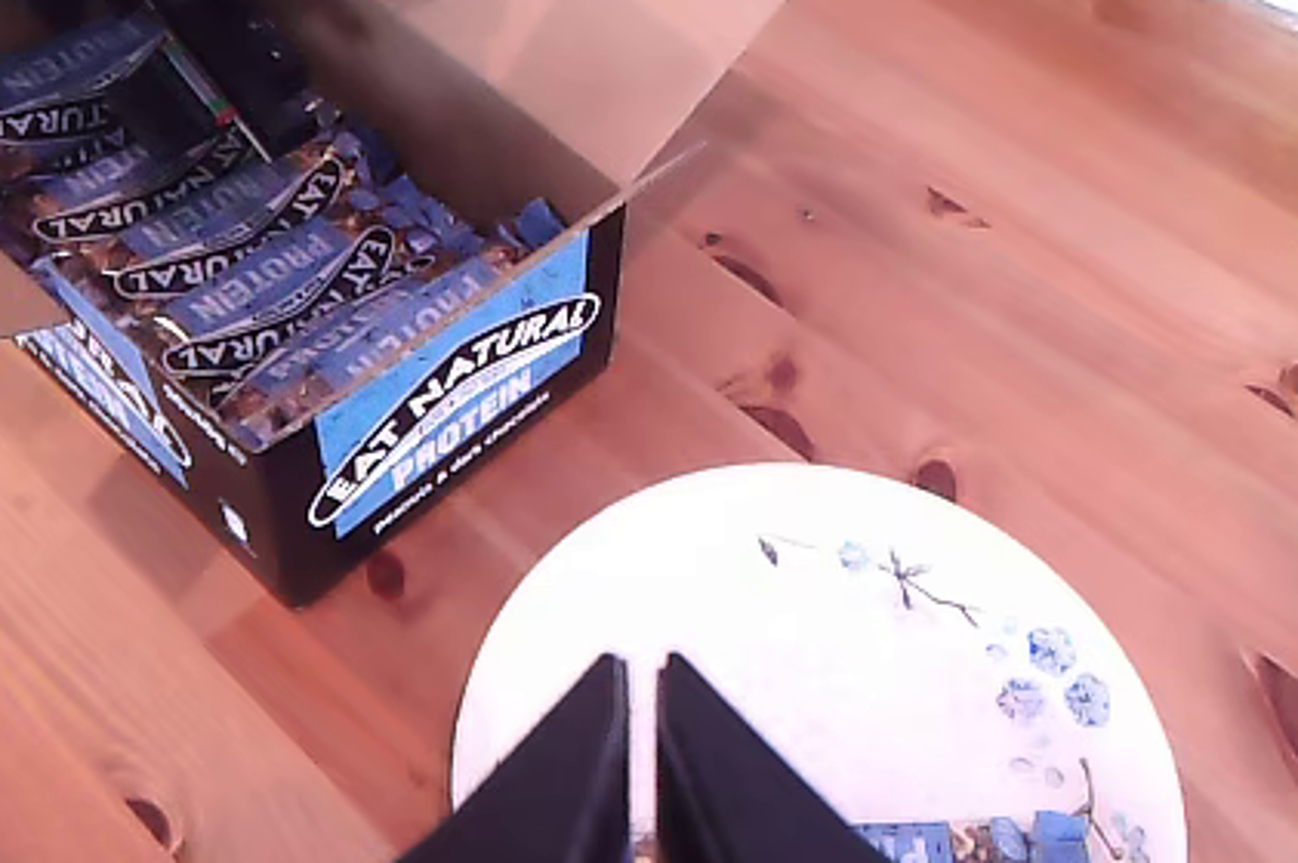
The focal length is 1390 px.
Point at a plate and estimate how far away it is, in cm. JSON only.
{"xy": [895, 645], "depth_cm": 42.4}
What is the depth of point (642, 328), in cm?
50.6
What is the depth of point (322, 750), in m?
0.403
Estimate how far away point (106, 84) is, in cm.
50.8
